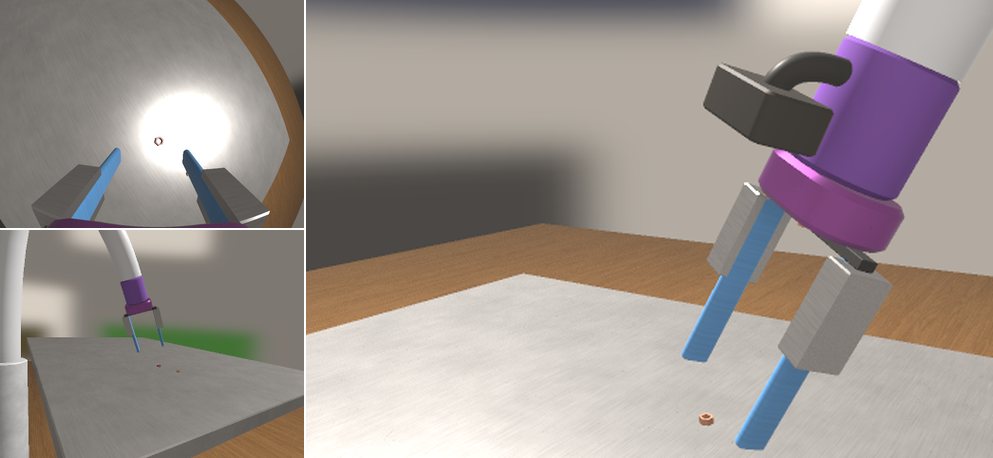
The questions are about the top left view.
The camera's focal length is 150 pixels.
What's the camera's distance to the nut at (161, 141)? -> 22.5 centimetres
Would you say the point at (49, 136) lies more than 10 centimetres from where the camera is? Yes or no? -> Yes
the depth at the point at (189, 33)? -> 31.5 centimetres
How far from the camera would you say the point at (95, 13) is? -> 24.9 centimetres
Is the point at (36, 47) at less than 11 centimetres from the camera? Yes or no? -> No
